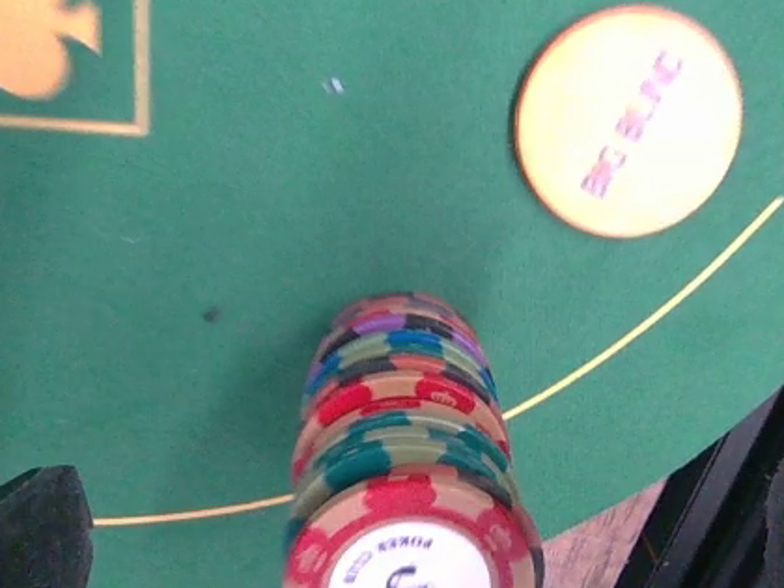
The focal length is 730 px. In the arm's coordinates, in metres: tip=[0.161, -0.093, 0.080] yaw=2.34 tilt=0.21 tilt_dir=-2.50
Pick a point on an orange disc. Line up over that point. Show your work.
Orange disc: pixel (626, 124)
Spot straight below the gripper: (424, 428)
Error right in the picture ≈ 0.045 m
Error up in the picture ≈ 0.044 m
Picture right, in the arm's axes = (cos(yaw), sin(yaw)) = (cos(2.34), sin(2.34)) = (-0.696, 0.718)
Picture up, in the arm's axes = (-sin(yaw), cos(yaw)) = (-0.718, -0.696)
Move = error right × picture right + error up × picture up = 0.045 × (-0.696, 0.718) + 0.044 × (-0.718, -0.696) = (-0.063, 0.002) m
New position = tip + move = (0.161, -0.093) + (-0.063, 0.002) = (0.098, -0.091) m
Length of the move = √((-0.063)² + 0.002²) = 0.063 m
Lined up to begin with (within 0.02 m)? 0.063 ≥ 0.02, so no
